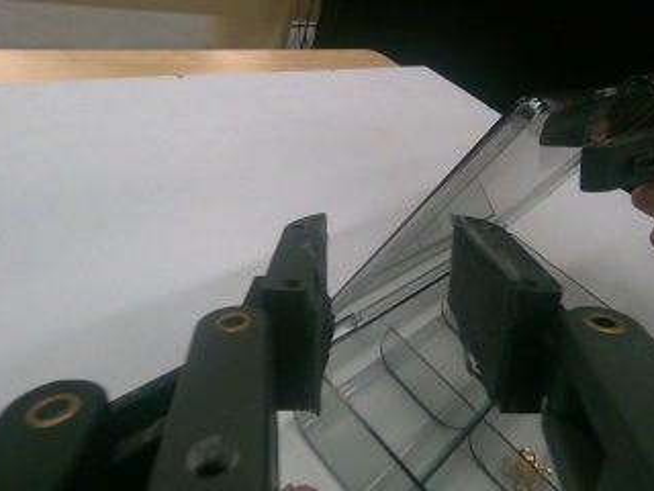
How far is the point at (x=448, y=350) to the point at (x=446, y=54)? (Unit: inches) Roughly is fine. 45 inches.
Which is nearer in depth, the point at (x=446, y=54) or the point at (x=397, y=459)? The point at (x=397, y=459).
Could you estimate how far the point at (x=213, y=93) is from the camera? (Unit: inches) Roughly is fine. 16 inches.
Which one's nearer, the point at (x=595, y=244) or the point at (x=103, y=264)? The point at (x=103, y=264).
Does the point at (x=448, y=350) or the point at (x=68, y=95) sit farther from the camera? The point at (x=68, y=95).
Straight-line distance, the point at (x=213, y=93) to the point at (x=68, y=95)? (Unit: inches) Roughly is fine. 5 inches.
What is the distance between the point at (x=595, y=244) and the point at (x=103, y=264), measured point to point? (Unit: inches) Roughly is fine. 16 inches.
